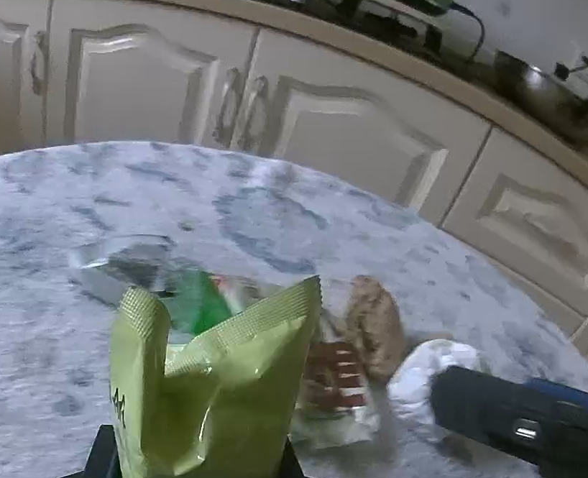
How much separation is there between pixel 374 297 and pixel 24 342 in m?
0.16

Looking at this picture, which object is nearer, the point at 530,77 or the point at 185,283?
the point at 185,283

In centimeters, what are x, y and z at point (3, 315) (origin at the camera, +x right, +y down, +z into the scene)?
(-12.0, 2.9, 16.3)

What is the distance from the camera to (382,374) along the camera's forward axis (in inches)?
7.84

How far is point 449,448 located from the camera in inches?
7.46

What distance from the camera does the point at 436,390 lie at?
0.573ft

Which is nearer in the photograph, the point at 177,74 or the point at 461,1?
the point at 177,74

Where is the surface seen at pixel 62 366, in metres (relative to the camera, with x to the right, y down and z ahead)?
(-0.088, 0.047, 0.155)

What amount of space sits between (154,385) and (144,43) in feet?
2.56

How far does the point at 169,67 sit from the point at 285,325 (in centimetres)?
76.3

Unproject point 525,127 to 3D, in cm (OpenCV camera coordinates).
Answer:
(39.0, -19.9, 68.3)

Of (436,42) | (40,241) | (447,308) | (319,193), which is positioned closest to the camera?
(40,241)

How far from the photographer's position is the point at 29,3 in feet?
2.30

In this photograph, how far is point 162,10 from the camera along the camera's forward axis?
69.4 centimetres

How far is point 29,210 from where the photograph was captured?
0.23 metres

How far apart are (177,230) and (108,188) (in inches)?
2.20

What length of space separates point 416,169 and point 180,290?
64.4 cm

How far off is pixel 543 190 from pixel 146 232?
0.72 m

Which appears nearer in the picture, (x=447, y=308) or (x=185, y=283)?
(x=185, y=283)

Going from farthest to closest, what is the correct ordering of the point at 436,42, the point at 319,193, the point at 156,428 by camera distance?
the point at 436,42
the point at 319,193
the point at 156,428

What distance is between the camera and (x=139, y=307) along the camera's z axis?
8.2 cm

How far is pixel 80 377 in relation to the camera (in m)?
0.15

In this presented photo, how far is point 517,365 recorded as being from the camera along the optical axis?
263mm
